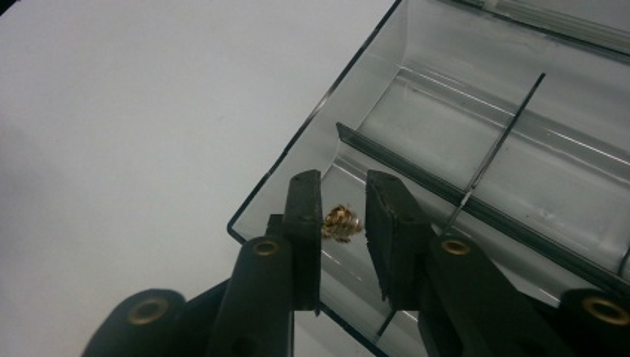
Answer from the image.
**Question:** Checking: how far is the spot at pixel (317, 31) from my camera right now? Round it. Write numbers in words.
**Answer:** nineteen centimetres

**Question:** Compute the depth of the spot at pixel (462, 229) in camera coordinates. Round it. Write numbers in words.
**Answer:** thirteen centimetres

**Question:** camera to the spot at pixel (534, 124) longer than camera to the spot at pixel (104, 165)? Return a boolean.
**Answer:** false

